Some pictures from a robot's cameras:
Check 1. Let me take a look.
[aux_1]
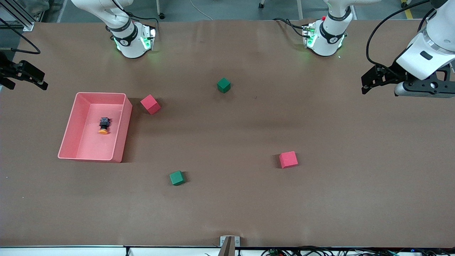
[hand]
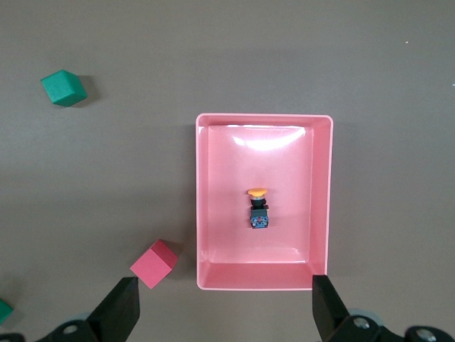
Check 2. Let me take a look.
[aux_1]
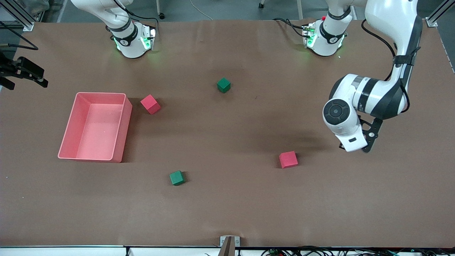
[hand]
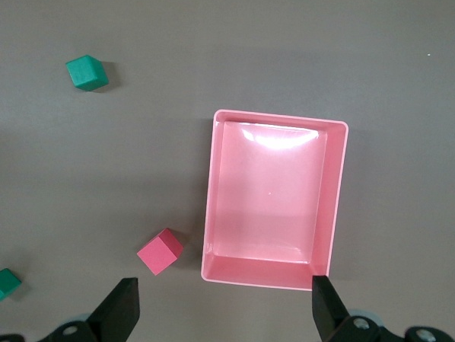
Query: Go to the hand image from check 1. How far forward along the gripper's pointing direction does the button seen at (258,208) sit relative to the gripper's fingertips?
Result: Estimated 427 millimetres.
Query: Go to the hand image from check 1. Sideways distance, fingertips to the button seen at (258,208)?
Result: That's 41 millimetres right.
